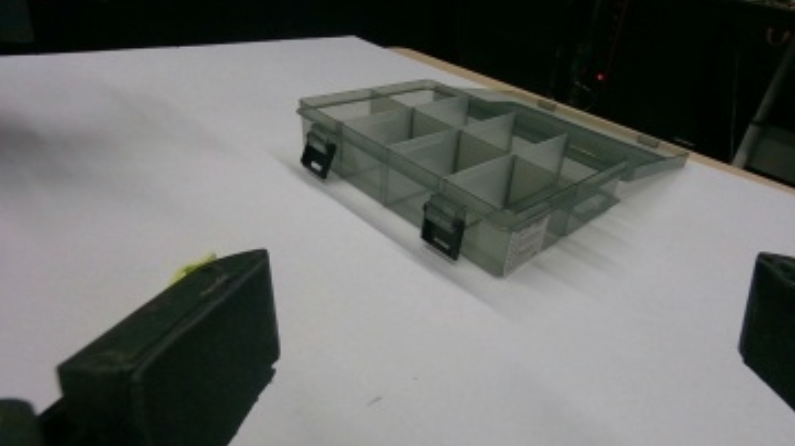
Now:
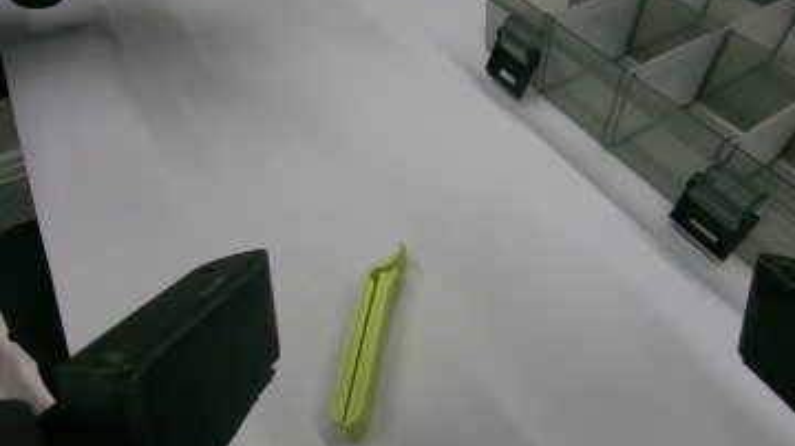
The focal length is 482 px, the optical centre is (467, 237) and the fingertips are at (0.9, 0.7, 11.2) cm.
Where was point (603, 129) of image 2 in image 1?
[379, 192]
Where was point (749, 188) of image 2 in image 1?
[453, 203]
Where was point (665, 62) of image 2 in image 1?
[415, 145]
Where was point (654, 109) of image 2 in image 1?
[403, 167]
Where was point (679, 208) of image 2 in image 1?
[424, 230]
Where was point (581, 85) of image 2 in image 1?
[373, 171]
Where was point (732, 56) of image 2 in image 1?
[468, 148]
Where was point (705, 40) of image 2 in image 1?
[442, 135]
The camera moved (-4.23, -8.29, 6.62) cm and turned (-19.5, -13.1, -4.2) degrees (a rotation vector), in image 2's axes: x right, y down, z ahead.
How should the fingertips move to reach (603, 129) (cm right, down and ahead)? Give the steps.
Match in image 1: (379, 192)
Lens distortion: small
With the camera's turn undone = (379, 192) rotated by (19.5, 13.1, 4.2) degrees = (498, 13)
Shift in y = 13 − 129 = -116 px
Pixels from centre = 13 − 237 = -224 px
Depth = (focal length × move down − pixels from centre × move ahead) ÷ shift = (482 × (-8.29) − (-224) × 6.62) ÷ (-116) = (-3995.78 − (-1482.88)) ÷ (-116) = -2512.9 ÷ (-116) = 21.7 cm
Right of the camera = (x − centre x) × depth ÷ focal length = (603 − 467) × 21.7 ÷ 482 = 6.1 cm
Down from the camera = (y − centre y) × depth ÷ focal length = (129 − 237) × 21.7 ÷ 482 = -4.9 cm
Offset = (right, down, depth) − fingertips = (6.1, -4.9, 21.7) − (0.9, 0.7, 11.2) = (5.2, -5.6, 10.5) cm
Between the fingers? no
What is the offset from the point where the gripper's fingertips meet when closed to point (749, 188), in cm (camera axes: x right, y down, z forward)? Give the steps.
Match in image 1: (453, 203)
Lens distortion: small
With the camera's turn undone = (453, 203) rotated by (19.5, 13.1, 4.2) degrees = (579, 27)
Shift in x = 579 − 749 = -170 px
Pixels from centre = 579 − 467 = 112 px
Depth = (focal length × move right − pixels from centre × move ahead) ÷ shift = (482 × (-4.23) − 112 × 6.62) ÷ (-170) = (-2038.86 − 741.44) ÷ (-170) = -2780.3 ÷ (-170) = 16.4 cm
Right of the camera = (x − centre x) × depth ÷ focal length = (749 − 467) × 16.4 ÷ 482 = 9.6 cm
Down from the camera = (y − centre y) × depth ÷ focal length = (188 − 237) × 16.4 ÷ 482 = -1.7 cm
Offset = (right, down, depth) − fingertips = (9.6, -1.7, 16.4) − (0.9, 0.7, 11.2) = (8.7, -2.4, 5.2) cm
Between the fingers? no
